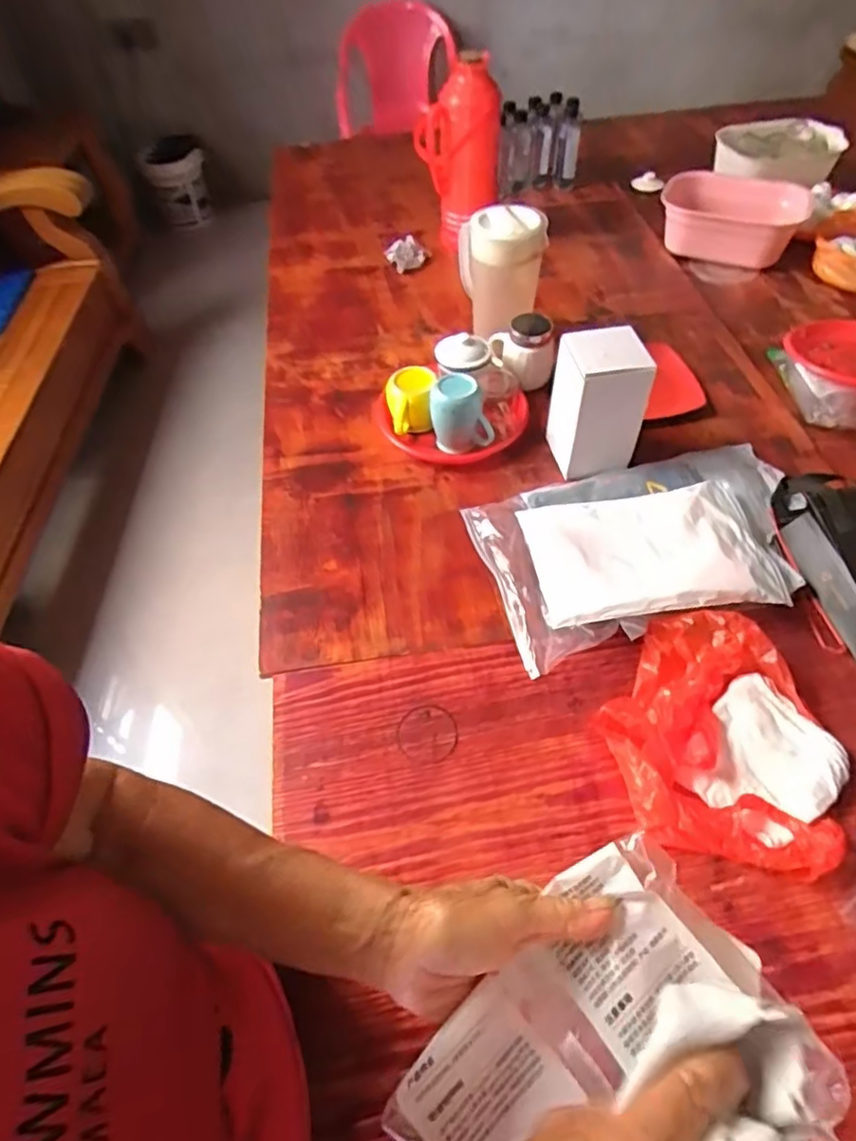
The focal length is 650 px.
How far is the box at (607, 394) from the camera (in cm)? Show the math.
Opposite edges: (611, 326), (586, 477)
True span ~ 23.2 cm
Span in pixels = sqrt((611 - 586)**2 + (477 - 326)**2) = 153 px
Distance from the camera = focal length * true span / span in pixels = 650 * 23.2 / 153 = 98.6 cm
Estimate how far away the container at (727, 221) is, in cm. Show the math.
Opposite edges: (660, 196), (808, 219)
True span ~ 33.9 cm
Span in pixels = sqrt((808 - 660)**2 + (219 - 196)**2) = 150 px
Distance from the camera = focal length * true span / span in pixels = 650 * 33.9 / 150 = 146.9 cm
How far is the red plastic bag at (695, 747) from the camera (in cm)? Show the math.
Opposite edges: (727, 609), (729, 861)
True span ~ 29.0 cm
Span in pixels = sqrt((729 - 727)**2 + (861 - 609)**2) = 252 px
Distance from the camera = focal length * true span / span in pixels = 650 * 29.0 / 252 = 74.8 cm
